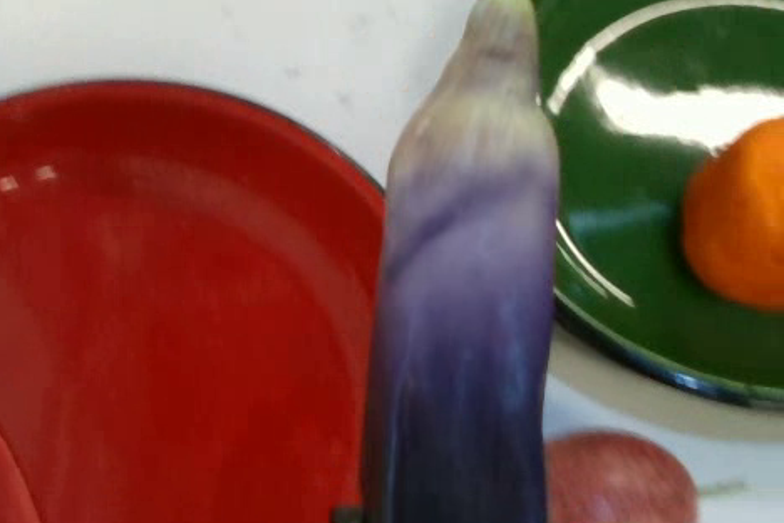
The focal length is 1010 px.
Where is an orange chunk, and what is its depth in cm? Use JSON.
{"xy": [737, 212], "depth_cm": 32.9}
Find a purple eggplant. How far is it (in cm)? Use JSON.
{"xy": [461, 406], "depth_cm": 14.0}
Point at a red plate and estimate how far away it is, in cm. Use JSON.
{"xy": [166, 321], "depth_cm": 37.6}
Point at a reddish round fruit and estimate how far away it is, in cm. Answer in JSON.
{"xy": [625, 507], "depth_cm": 30.1}
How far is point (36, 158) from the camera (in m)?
0.386
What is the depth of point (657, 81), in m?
0.392
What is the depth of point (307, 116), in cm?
40.3
